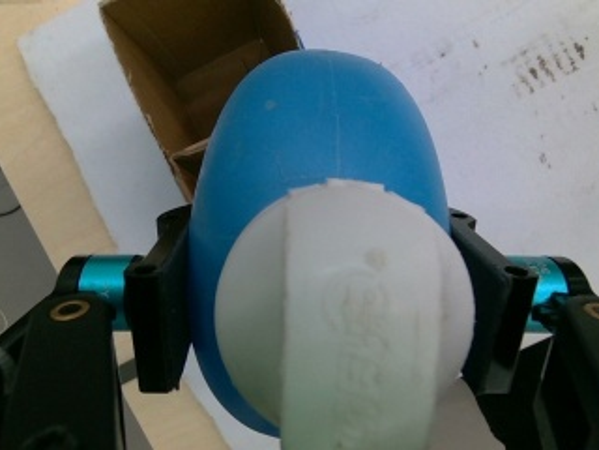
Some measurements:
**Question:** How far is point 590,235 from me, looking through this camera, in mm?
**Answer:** 409 mm

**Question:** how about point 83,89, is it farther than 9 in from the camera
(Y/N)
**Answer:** Y

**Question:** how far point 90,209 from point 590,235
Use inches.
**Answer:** 19.7 in

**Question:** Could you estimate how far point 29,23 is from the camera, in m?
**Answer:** 0.395 m

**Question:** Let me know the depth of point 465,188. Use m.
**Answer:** 0.404 m

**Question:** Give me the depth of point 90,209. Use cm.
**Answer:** 41.1 cm

